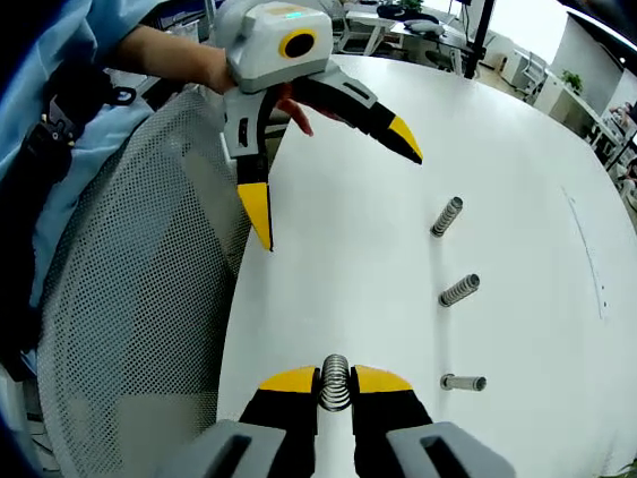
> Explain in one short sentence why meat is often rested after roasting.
Resting lets the juices settle back through the meat so it stays moist when cut.
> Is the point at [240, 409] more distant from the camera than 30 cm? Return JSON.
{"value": false}
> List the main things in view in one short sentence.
There are two grippers with yellow-tipped fingers, a white table, metal pins, coil springs, a grey mesh chair and a person's arm.
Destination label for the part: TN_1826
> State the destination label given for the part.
TN_1826
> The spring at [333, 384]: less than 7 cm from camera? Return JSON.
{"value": false}
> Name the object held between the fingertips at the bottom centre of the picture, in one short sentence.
It is a metal coil spring.
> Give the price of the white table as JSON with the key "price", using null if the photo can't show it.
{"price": null}
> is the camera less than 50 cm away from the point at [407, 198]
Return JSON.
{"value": true}
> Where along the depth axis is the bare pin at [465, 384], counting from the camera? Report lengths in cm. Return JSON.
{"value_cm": 13.6}
